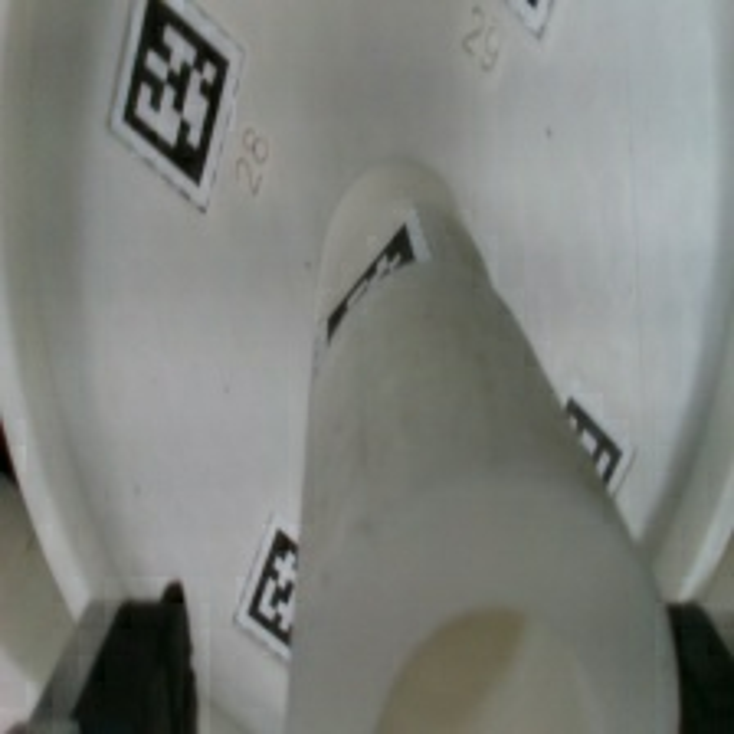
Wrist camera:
closer: the surface at (14, 421) or the surface at (673, 565): The surface at (14, 421).
estimated depth of the surface at (162, 453): 152 mm.
lens-to-surface at (80, 165) distance: 134 mm.
